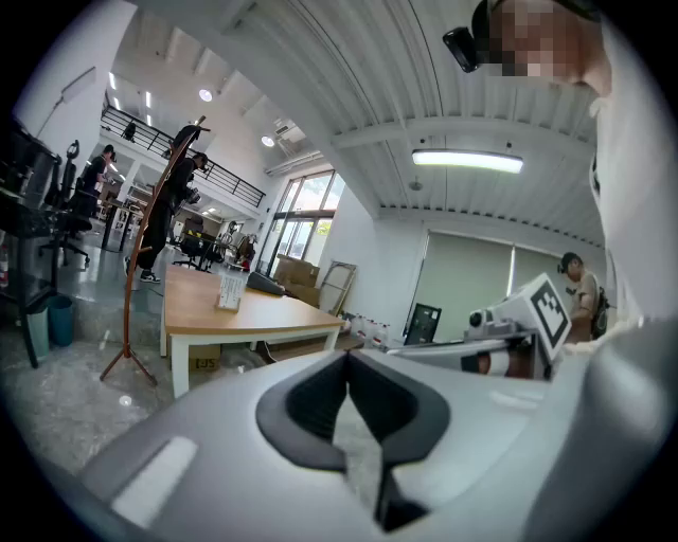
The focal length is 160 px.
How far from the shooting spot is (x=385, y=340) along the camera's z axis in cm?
276.8

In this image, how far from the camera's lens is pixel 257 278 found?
123.8 cm

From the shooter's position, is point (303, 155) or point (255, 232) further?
point (255, 232)

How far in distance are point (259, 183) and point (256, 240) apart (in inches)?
105.26

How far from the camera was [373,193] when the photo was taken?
300.3cm

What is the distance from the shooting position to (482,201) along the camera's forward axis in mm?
2047

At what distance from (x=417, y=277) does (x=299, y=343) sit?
2.351 metres

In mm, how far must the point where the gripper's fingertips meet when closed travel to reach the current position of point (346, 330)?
3211

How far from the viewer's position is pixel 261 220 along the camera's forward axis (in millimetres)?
6165

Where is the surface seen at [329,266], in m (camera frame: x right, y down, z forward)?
(-0.294, -0.117, 3.849)

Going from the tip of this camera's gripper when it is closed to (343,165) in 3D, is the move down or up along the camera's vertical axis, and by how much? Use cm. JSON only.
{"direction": "up", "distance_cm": 163.1}

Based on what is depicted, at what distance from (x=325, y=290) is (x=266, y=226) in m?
4.159

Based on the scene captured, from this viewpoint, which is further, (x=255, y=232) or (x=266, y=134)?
(x=255, y=232)

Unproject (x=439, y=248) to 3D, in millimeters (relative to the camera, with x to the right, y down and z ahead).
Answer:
(1920, -454, 2883)

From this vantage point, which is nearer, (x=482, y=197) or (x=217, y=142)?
(x=482, y=197)

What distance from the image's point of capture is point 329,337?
109.9 cm

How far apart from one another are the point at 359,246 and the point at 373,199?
106.1 centimetres

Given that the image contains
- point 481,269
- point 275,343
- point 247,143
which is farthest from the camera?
point 247,143

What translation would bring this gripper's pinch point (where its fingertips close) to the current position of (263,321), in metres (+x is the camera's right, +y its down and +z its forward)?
(-0.357, 0.170, 0.542)

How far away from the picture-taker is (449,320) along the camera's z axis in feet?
8.279

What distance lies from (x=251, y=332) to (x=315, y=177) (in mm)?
6284

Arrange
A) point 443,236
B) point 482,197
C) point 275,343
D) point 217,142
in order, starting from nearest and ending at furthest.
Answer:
point 275,343
point 482,197
point 443,236
point 217,142

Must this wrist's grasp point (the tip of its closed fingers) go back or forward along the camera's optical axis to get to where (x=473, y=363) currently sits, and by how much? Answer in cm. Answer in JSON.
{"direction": "back", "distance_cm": 3.0}

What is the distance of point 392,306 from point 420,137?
2.730m

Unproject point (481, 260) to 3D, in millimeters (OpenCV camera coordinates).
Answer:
(2601, -190, 2440)

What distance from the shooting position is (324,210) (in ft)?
15.360

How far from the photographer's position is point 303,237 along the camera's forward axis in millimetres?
5039
